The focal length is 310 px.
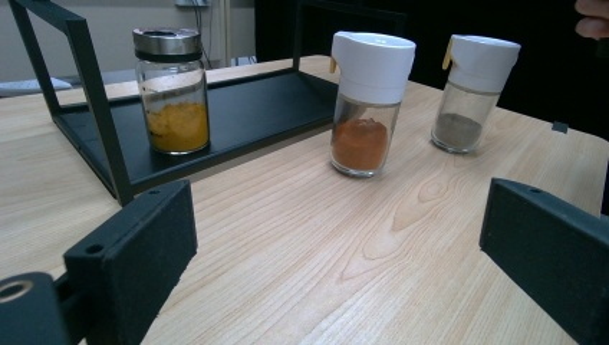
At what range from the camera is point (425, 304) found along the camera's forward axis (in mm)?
190

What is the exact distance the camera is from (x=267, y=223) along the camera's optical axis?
0.238m

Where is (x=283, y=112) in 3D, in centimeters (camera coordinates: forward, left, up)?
(42.9, 2.7, 8.2)

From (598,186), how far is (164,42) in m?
0.491

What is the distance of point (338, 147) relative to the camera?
0.311 metres

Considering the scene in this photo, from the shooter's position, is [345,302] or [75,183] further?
[75,183]

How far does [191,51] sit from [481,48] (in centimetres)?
29.9

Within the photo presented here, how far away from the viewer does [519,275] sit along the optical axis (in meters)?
0.082

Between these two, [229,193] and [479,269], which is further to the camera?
[229,193]

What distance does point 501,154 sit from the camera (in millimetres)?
409

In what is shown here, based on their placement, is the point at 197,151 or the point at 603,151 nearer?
the point at 197,151

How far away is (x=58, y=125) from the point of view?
0.349 meters

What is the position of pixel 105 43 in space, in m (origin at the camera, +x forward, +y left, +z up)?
(1.366, 0.874, 0.568)

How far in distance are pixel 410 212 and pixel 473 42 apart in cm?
20.6

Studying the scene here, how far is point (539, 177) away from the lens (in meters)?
0.363

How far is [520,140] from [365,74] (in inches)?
13.40

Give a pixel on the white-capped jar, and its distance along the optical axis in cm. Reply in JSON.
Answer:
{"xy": [366, 101], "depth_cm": 27.7}

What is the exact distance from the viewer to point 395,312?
18.2 centimetres
